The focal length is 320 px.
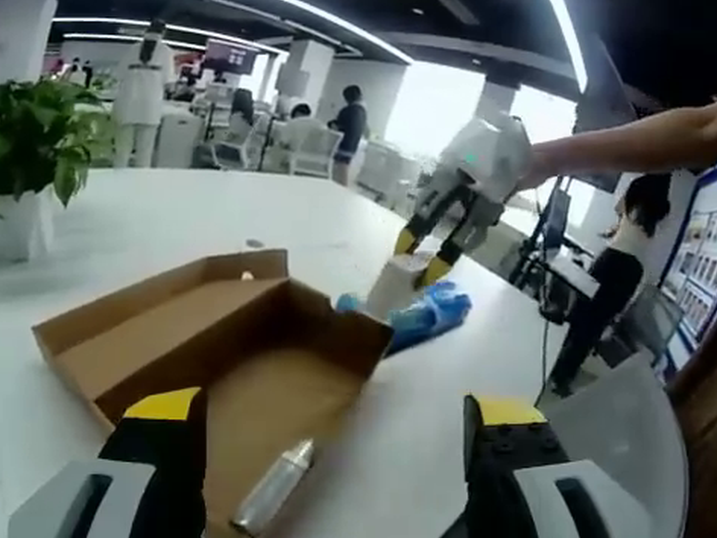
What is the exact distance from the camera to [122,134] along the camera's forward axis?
2029mm

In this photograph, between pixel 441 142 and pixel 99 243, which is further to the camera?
pixel 441 142

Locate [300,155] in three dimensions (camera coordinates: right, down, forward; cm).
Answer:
(-58.0, -115.0, 309.4)

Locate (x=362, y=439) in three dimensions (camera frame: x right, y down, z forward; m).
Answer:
(0.008, 0.192, 0.327)

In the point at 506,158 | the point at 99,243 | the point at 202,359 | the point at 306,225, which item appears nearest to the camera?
the point at 506,158

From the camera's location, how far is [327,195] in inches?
46.75

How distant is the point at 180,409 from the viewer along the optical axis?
0.285ft

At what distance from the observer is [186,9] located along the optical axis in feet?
12.731

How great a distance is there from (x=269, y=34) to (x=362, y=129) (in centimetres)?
415.7

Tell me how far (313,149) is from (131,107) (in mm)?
1860

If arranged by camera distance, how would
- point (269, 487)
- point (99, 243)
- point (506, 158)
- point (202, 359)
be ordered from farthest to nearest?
point (99, 243)
point (202, 359)
point (506, 158)
point (269, 487)

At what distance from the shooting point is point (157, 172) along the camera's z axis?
88.0 cm

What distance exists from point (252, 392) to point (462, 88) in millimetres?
6026

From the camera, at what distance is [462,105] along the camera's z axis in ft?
16.367

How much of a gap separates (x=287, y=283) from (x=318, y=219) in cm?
53.5

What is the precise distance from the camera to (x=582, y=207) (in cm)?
381.6

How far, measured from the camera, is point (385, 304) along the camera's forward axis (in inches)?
13.54

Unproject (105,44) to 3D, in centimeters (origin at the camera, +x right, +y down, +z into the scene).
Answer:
(-471.6, -432.1, 353.8)

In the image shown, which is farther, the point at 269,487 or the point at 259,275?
the point at 259,275

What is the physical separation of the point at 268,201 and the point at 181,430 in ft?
2.991

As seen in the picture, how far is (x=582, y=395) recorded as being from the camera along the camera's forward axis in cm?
36.8

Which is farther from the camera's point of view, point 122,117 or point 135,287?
point 122,117

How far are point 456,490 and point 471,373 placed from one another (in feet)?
0.770
